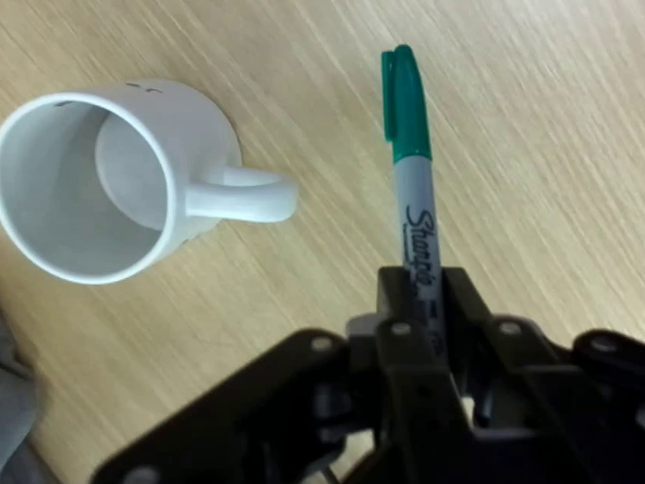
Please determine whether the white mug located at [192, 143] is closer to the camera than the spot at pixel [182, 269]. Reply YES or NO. YES
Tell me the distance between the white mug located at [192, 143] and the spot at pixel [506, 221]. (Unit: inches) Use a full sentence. Measured in 3D, the distance from the white mug located at [192, 143] to the spot at pixel [506, 221] is 7.5in.
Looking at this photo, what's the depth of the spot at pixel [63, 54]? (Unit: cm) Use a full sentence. The range from the camera to the spot at pixel [63, 54] is 33.6cm.
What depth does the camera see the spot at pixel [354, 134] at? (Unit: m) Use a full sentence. The distance from the camera to the spot at pixel [354, 134] is 0.334m.
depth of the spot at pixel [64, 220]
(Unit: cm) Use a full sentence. Relative to the camera, the spot at pixel [64, 220] sits at a depth of 29.9cm.
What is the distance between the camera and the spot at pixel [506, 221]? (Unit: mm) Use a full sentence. The range from the camera to the spot at pixel [506, 221] is 339mm.
